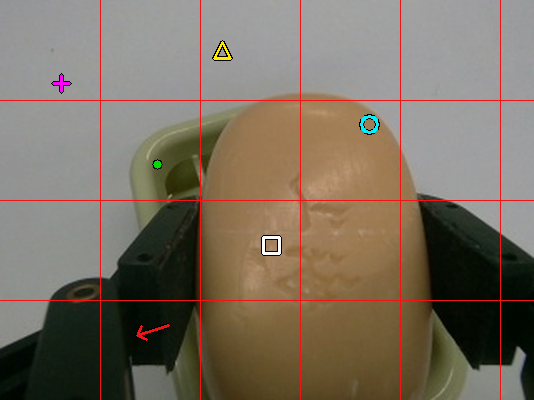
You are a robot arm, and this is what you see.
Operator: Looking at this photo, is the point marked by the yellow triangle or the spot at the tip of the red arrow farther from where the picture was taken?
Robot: point marked by the yellow triangle
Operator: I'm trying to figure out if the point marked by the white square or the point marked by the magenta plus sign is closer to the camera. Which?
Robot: point marked by the white square
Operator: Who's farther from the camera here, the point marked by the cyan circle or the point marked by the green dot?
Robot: point marked by the green dot
